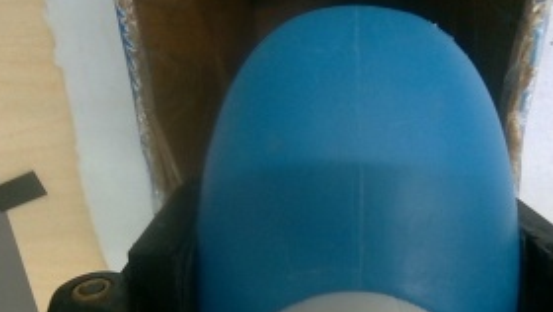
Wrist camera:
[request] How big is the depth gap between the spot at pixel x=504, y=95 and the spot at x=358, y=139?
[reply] 0.038 m
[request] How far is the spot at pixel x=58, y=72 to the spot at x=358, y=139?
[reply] 0.289 m
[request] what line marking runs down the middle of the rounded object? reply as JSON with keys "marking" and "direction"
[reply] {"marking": "thin seam line", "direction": "vertical"}
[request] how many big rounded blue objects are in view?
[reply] There is one big rounded blue object.
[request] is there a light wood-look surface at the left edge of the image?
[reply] Yes, on the left.
